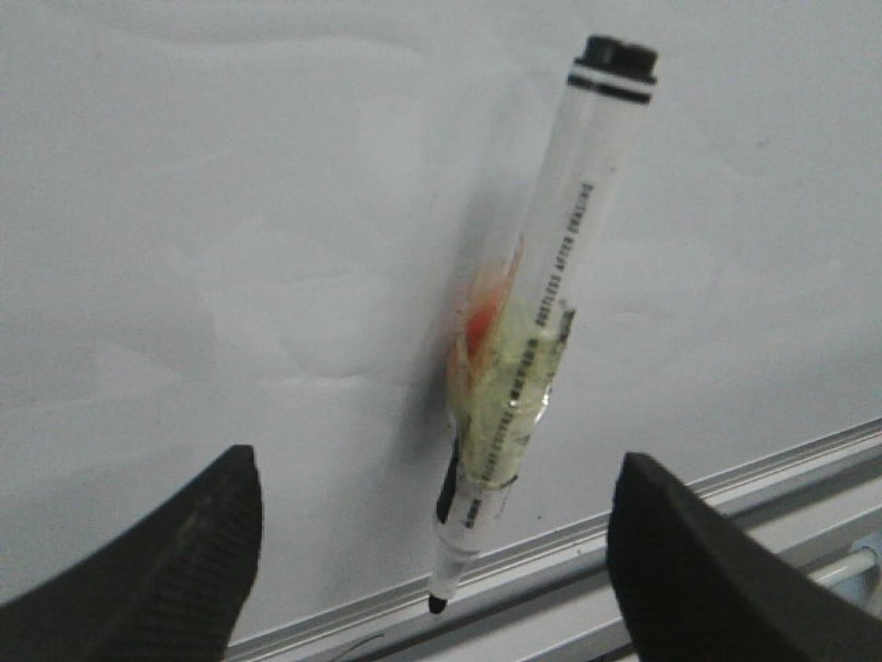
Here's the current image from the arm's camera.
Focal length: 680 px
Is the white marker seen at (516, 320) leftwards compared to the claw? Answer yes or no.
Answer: No.
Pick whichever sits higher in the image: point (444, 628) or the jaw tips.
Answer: The jaw tips.
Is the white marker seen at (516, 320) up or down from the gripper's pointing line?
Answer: up
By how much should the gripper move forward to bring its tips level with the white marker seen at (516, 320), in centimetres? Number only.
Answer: 2.8
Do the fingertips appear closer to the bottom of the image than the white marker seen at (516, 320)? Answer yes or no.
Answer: Yes.
